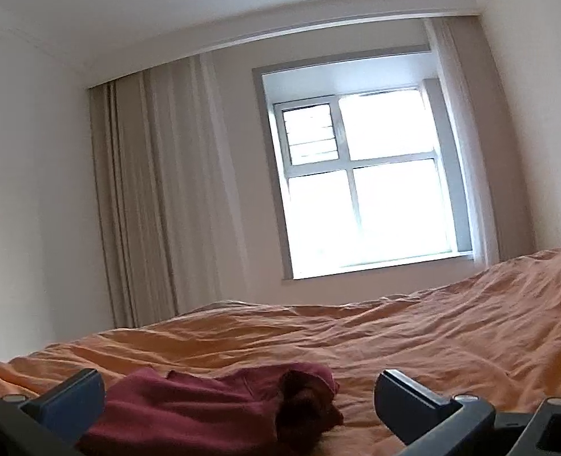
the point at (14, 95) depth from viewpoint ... 2.27 meters
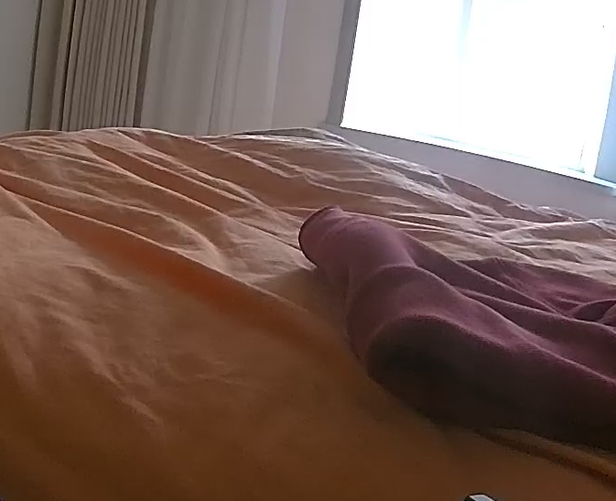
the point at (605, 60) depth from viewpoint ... 3.52 meters
